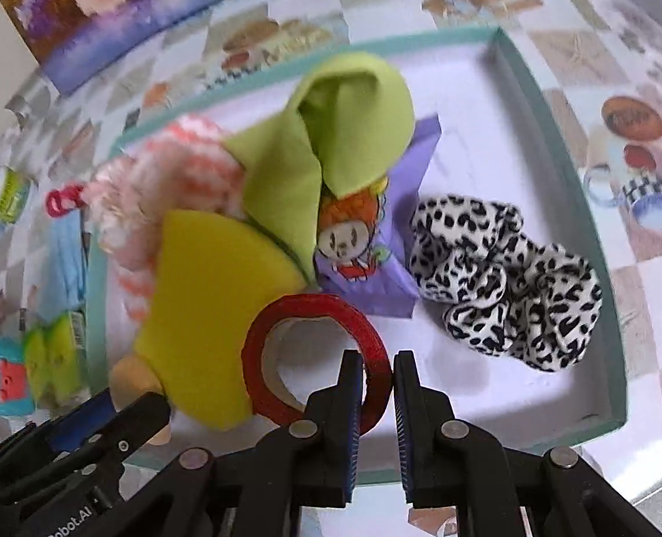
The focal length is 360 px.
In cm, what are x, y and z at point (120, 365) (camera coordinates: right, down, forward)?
(-12.0, 5.4, 17.0)

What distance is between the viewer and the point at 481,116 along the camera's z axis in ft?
0.598

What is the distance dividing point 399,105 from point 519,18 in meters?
0.189

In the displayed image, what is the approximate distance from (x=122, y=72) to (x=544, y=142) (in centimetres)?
42.8

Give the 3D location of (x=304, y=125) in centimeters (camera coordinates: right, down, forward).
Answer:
(-1.1, -5.7, 13.5)

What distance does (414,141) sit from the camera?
14.6 centimetres

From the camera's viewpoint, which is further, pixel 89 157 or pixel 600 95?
pixel 89 157

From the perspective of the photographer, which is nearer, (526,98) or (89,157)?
(526,98)

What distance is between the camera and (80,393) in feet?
0.686

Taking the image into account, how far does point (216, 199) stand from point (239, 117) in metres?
0.079

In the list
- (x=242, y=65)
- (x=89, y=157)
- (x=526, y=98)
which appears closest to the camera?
(x=526, y=98)

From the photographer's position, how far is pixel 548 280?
0.120 meters

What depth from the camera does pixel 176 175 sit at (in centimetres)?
18.4

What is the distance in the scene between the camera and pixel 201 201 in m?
0.185

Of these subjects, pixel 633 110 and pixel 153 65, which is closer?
pixel 633 110

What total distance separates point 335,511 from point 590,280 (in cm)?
16.6

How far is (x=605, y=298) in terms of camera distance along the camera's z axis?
12.2 cm

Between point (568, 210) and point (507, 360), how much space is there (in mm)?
81

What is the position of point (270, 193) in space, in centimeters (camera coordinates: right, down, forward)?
(-2.7, -3.2, 15.2)

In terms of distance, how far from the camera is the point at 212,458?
0.071 m

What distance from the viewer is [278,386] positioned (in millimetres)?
130

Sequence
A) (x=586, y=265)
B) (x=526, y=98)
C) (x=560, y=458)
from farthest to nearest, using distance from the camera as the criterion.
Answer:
(x=526, y=98)
(x=586, y=265)
(x=560, y=458)

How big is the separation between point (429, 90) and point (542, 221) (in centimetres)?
10.7
